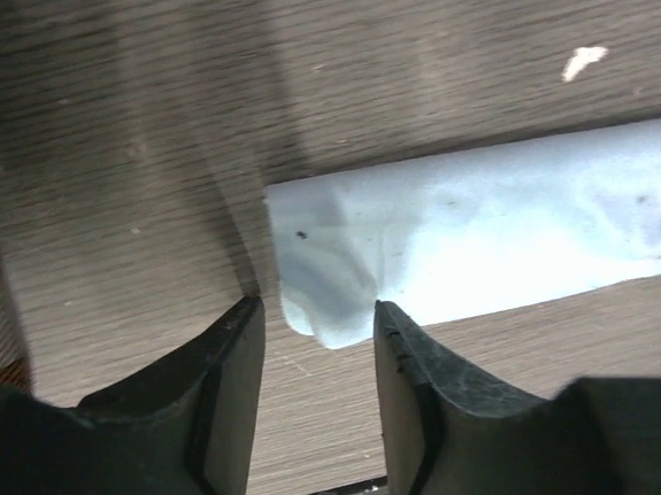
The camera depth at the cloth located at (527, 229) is 14.3cm.
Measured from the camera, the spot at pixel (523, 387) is 21.0cm away.
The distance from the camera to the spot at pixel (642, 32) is 11.5cm.
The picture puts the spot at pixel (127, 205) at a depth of 12.1cm.
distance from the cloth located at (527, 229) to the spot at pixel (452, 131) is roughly 4.0cm
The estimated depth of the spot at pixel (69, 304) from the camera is 13.8cm.
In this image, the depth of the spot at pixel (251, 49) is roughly 10.3cm.
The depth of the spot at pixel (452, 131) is 12.3cm.
